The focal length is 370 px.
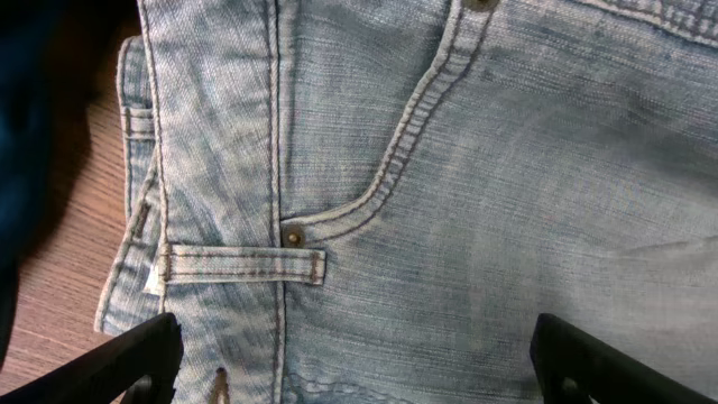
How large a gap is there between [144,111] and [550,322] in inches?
5.93

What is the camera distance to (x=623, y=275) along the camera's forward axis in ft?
0.52

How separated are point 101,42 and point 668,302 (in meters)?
0.27

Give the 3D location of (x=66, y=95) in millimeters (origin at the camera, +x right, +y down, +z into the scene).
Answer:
(-129, -47, 159)

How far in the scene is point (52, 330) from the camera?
0.532 feet

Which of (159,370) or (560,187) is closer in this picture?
(159,370)

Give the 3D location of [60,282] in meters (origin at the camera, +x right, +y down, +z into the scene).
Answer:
(-0.135, 0.036, 0.162)

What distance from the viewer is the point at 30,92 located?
0.14 metres

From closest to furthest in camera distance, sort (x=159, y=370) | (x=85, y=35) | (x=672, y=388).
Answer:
(x=672, y=388), (x=159, y=370), (x=85, y=35)

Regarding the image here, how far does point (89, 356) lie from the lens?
6.9 cm

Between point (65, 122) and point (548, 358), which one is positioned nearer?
point (548, 358)

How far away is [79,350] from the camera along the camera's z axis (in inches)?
6.44

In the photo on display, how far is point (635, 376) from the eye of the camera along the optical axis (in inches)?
2.45

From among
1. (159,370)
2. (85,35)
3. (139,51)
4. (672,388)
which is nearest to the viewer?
(672,388)

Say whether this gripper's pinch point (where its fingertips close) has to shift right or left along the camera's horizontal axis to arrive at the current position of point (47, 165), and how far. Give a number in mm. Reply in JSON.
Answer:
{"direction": "left", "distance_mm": 130}

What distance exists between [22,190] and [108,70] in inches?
2.41

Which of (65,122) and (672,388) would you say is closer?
(672,388)

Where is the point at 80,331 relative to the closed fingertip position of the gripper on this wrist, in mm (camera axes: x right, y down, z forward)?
(-126, 25, 68)

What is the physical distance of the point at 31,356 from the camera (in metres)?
0.16

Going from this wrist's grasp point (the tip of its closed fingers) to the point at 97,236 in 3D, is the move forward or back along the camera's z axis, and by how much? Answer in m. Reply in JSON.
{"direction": "forward", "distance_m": 0.068}

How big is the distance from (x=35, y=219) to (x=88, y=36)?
8.2cm

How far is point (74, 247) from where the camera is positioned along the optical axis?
0.16 metres

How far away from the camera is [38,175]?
145mm

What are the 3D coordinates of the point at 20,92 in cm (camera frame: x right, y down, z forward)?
(-12.7, -4.1, 13.5)

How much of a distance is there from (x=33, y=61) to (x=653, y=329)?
27.4cm

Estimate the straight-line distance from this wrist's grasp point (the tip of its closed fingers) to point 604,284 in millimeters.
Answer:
124

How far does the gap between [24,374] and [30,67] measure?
0.435 feet
